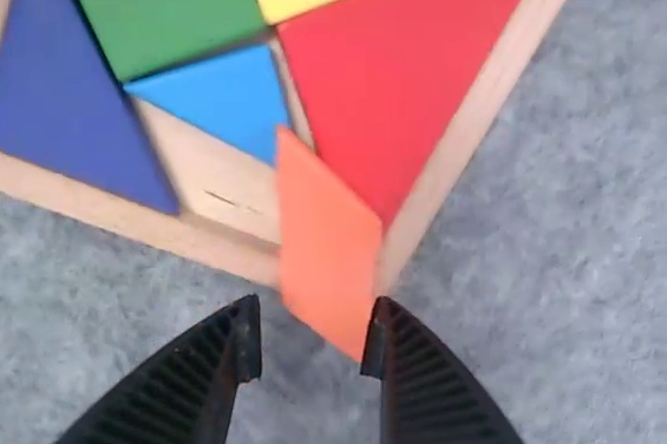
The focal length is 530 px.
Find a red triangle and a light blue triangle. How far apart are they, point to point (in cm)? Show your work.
Red triangle: pixel (387, 59), depth ≈ 12.6 cm
Light blue triangle: pixel (227, 95), depth ≈ 12.5 cm
Difference across the image ≈ 3.9 cm
Depth difference = 12.6 - 12.5 = 0.1 cm
Straight-line distance = √(difference across the image² + depth difference²) = √(3.9² + 0.1²) = 3.9 cm
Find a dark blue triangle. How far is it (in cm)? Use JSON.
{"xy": [57, 112], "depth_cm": 12.1}
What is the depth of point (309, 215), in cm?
13.9
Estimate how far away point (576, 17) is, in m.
0.139
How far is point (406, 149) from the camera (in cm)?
13.6
